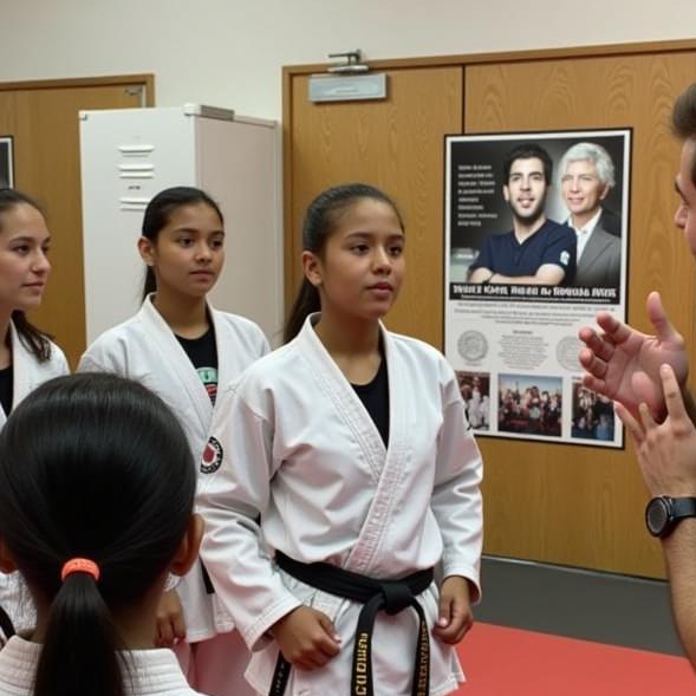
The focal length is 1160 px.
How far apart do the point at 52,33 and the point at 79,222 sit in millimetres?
997

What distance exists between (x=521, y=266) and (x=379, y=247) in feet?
9.45

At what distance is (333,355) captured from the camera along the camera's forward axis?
7.29 feet

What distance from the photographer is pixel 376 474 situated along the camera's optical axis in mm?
2062

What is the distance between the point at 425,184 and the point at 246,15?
1251 millimetres

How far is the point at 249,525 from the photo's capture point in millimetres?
2093

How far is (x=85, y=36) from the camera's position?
6.07 m

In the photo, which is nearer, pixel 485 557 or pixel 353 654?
pixel 353 654

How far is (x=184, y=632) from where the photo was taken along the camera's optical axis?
104 inches

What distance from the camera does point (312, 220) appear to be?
2.34 metres

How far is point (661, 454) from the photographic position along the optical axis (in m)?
1.42

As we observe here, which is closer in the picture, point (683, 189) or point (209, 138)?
point (683, 189)

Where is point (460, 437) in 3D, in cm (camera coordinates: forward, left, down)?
(228, -22, 18)

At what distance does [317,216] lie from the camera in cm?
233

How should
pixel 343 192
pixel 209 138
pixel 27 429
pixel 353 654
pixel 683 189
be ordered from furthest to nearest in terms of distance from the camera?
pixel 209 138, pixel 343 192, pixel 353 654, pixel 683 189, pixel 27 429

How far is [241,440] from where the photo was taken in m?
2.10

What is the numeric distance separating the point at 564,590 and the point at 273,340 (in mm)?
1878

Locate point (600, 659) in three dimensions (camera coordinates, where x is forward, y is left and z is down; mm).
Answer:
(3939, -876, 1080)

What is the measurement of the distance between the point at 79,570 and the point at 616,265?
4.05m

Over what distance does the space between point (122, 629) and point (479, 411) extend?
418 cm

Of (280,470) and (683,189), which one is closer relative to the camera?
(683,189)

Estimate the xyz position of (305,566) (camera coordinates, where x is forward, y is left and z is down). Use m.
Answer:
(2.04, 0.08, 0.39)

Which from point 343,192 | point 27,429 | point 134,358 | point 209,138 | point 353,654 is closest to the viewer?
point 27,429
